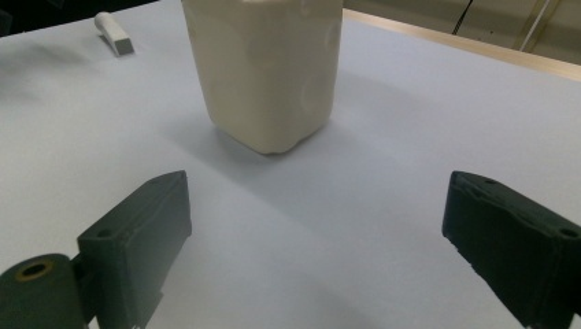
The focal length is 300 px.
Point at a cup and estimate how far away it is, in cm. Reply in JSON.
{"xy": [263, 67], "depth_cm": 16.4}
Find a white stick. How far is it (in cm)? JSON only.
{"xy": [114, 33], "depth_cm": 34.6}
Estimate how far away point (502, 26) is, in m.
1.193
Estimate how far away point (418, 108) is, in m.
0.263
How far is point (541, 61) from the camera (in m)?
0.378
